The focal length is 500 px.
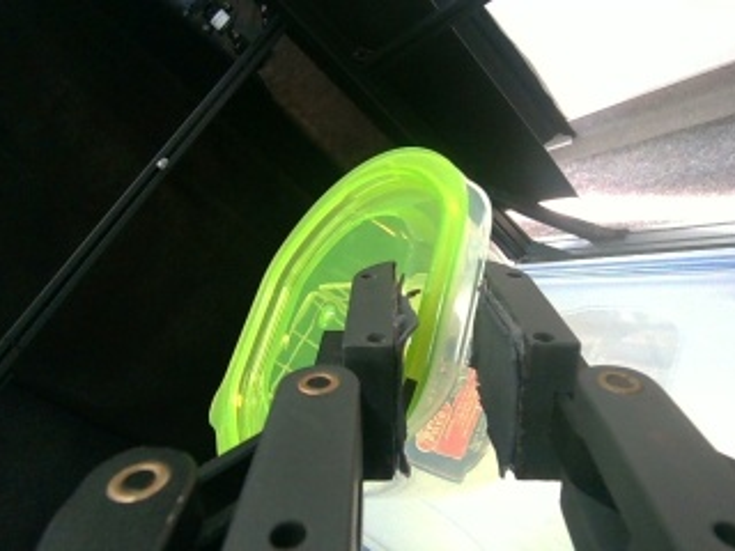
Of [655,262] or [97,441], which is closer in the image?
[655,262]

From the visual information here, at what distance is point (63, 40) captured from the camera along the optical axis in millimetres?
1043

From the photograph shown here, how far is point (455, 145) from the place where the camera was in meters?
1.555

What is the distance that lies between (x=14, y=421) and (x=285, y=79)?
1025 millimetres

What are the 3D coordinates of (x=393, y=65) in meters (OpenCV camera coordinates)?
(0.075, -0.582, 1.375)

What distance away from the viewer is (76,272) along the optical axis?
42.12 inches

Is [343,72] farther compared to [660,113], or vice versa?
[660,113]

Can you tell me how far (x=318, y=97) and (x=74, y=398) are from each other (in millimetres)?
975

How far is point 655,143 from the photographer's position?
60.61 inches

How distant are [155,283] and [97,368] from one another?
21.9 cm

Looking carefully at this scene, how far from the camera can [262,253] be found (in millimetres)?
1342

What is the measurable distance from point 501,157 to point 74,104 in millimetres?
1108

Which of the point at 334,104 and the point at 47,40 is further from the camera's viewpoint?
the point at 334,104

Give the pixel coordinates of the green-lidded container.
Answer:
[327, 251]

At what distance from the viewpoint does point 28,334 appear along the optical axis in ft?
3.335

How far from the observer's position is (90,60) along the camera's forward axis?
3.515ft

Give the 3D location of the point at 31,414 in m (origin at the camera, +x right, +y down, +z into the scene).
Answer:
(-0.690, 0.286, 1.059)

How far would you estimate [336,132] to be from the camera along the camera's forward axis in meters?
1.472
